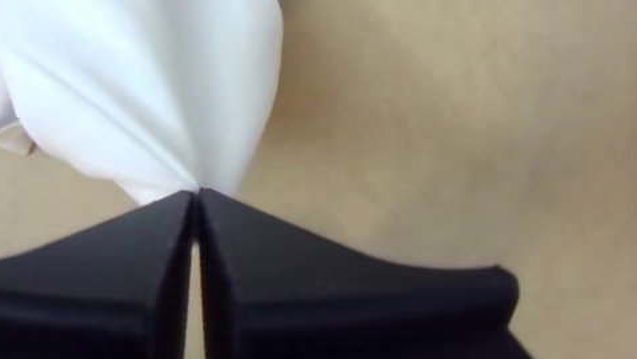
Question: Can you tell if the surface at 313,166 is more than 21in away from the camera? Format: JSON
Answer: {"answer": false}

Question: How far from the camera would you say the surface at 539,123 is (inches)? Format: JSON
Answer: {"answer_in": 9}

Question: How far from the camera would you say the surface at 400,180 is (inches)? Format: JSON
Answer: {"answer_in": 9}

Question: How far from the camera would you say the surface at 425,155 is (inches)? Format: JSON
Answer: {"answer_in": 9}

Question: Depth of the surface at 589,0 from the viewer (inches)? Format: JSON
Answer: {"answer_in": 8}

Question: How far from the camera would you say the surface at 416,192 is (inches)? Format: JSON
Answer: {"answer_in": 9}

